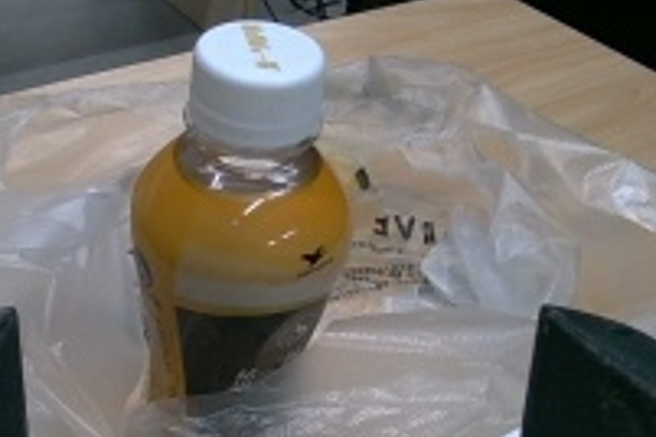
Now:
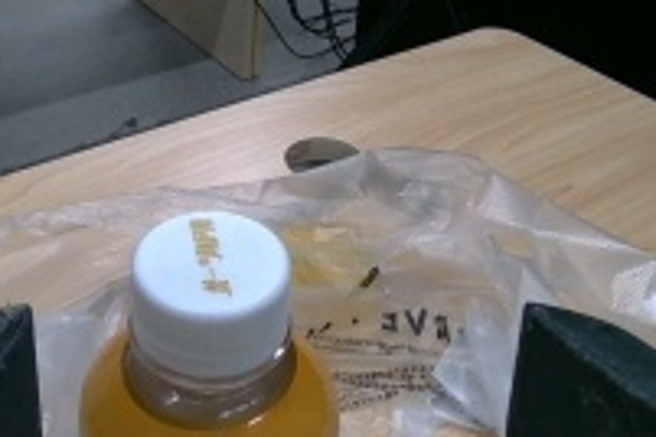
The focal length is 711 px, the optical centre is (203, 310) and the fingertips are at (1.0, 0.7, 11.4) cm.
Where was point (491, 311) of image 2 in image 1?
[474, 216]
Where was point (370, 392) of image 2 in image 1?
[362, 284]
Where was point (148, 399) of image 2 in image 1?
[196, 180]
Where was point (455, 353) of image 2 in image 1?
[440, 250]
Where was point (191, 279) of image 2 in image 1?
[246, 61]
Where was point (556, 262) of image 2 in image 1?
[536, 164]
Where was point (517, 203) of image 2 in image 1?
[503, 110]
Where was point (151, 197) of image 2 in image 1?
[173, 88]
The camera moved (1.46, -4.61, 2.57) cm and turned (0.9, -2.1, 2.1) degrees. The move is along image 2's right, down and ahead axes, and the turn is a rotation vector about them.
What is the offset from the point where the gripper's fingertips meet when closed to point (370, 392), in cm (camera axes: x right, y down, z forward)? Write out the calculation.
Match in image 1: (362, 284)
Lens distortion: small
Corrected for the turn = (362, 284) rotated by (-0.9, 2.1, -2.1) degrees = (389, 289)
Disparity in y = 289 - 392 = -103 px
Pixels from centre = 289 - 310 = -21 px
Depth = (focal length * move down - pixels from centre * move ahead) / disparity = (711 * (-4.61) - (-21) * 2.57) / (-103) = (-3277.71 - (-53.97)) / (-103) = -3223.74 / (-103) = 31.3 cm
Right of the camera = (x - centre x) * depth / focal length = (370 - 203) * 31.3 / 711 = 7.4 cm
Down from the camera = (y - centre y) * depth / focal length = (392 - 310) * 31.3 / 711 = 3.6 cm
Offset = (right, down, depth) - fingertips = (7.4, 3.6, 31.3) - (1.0, 0.7, 11.4) = (6.4, 2.9, 19.9) cm
Between the fingers? no
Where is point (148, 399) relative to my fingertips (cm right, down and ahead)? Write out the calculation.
Match in image 1: (196, 180)
Lens distortion: small
Corrected for the turn = (196, 180) rotated by (-0.9, 2.1, -2.1) degrees = (217, 191)
Disparity in y = 191 - 399 = -208 px
Pixels from centre = 191 - 310 = -119 px
Depth = (focal length * move down - pixels from centre * move ahead) / disparity = (711 * (-4.61) - (-119) * 2.57) / (-208) = (-3277.71 - (-305.83)) / (-208) = -2971.88 / (-208) = 14.3 cm
Right of the camera = (x - centre x) * depth / focal length = (148 - 203) * 14.3 / 711 = -1.1 cm
Down from the camera = (y - centre y) * depth / focal length = (399 - 310) * 14.3 / 711 = 1.8 cm
Offset = (right, down, depth) - fingertips = (-1.1, 1.8, 14.3) - (1.0, 0.7, 11.4) = (-2.1, 1.1, 2.9) cm
Between the fingers? no
